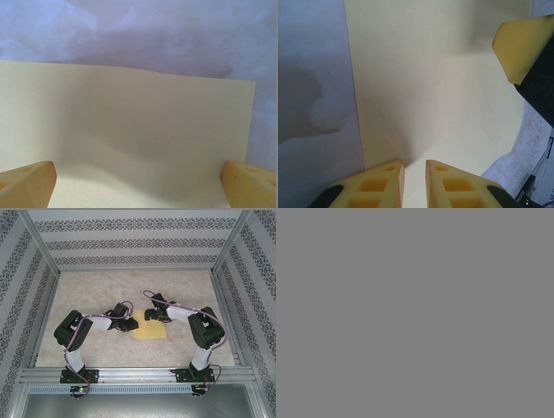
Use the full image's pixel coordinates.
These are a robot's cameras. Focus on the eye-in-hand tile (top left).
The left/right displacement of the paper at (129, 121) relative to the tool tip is 0.2 in to the left.
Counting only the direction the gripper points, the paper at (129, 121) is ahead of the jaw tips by 0.6 in.
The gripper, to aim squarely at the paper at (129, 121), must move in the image up.
